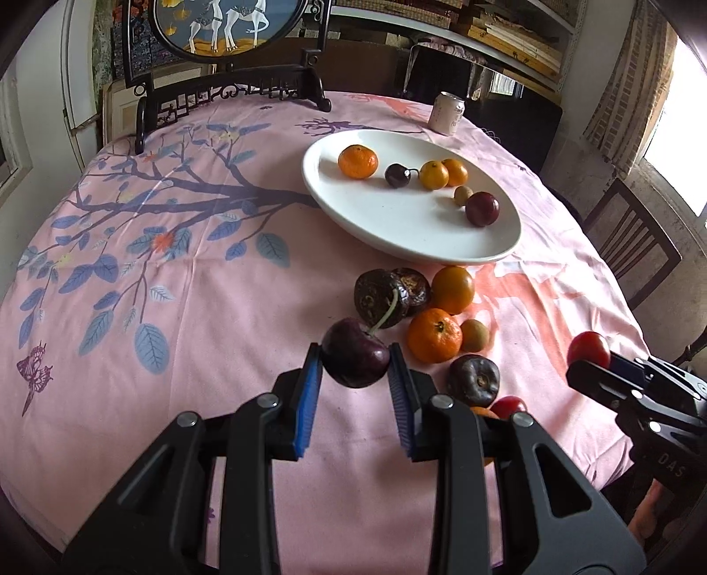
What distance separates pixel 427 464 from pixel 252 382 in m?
0.121

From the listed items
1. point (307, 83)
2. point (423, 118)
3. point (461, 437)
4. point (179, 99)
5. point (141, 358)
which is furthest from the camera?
point (423, 118)

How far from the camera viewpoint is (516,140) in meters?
1.445

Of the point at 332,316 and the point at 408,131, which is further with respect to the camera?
the point at 408,131

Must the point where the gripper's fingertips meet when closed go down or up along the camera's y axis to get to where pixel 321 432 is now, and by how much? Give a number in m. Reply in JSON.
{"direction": "down", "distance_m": 0.055}

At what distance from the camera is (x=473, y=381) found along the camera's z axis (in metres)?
0.155

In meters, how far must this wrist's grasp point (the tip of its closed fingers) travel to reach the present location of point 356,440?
0.061

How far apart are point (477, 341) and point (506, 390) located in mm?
50

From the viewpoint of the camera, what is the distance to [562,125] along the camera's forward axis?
3.406 feet

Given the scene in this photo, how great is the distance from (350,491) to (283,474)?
39 millimetres

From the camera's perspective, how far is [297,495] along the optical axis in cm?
11.4

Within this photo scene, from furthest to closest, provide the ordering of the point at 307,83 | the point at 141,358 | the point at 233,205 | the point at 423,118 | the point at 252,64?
1. the point at 252,64
2. the point at 423,118
3. the point at 307,83
4. the point at 233,205
5. the point at 141,358

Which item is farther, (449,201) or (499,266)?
(449,201)

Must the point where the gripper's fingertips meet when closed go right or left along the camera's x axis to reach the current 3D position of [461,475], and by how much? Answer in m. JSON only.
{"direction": "right", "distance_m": 0.026}

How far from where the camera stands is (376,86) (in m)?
0.983

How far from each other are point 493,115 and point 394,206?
7.322 ft

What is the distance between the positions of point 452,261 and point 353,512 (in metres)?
0.185

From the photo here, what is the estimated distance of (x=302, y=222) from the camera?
0.248 metres

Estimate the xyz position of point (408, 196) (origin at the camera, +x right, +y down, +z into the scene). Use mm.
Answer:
(63, -96, 296)

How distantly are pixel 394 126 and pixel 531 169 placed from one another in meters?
1.405

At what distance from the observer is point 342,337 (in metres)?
0.109

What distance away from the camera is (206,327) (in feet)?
0.553

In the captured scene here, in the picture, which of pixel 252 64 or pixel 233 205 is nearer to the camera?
pixel 233 205

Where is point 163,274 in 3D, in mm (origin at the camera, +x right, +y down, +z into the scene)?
(-159, -5, 186)

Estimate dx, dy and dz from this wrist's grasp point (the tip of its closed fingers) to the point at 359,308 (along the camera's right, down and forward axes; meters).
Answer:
(0.004, -0.015, 0.056)

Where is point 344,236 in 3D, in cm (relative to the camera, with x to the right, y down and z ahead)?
(-0.8, -4.0, 24.5)

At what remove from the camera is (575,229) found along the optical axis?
1.134 feet
